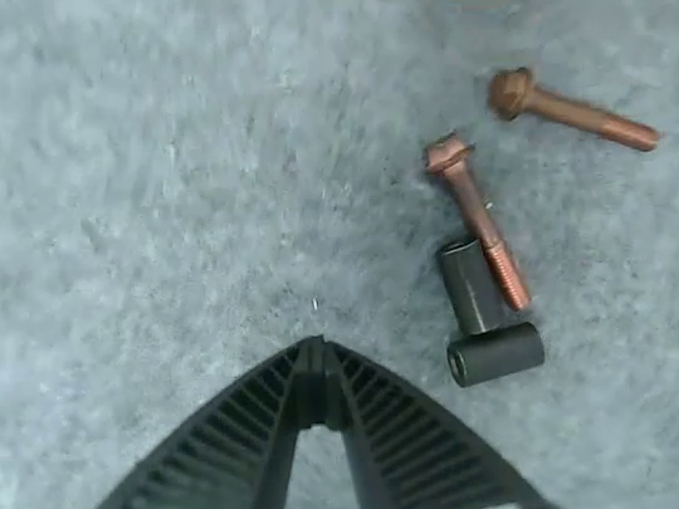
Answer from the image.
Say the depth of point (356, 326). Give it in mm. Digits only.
222
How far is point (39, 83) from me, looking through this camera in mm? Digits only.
203
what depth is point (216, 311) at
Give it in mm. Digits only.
214
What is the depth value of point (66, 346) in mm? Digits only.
207
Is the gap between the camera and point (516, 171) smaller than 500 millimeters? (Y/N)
Y
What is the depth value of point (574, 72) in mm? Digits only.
233
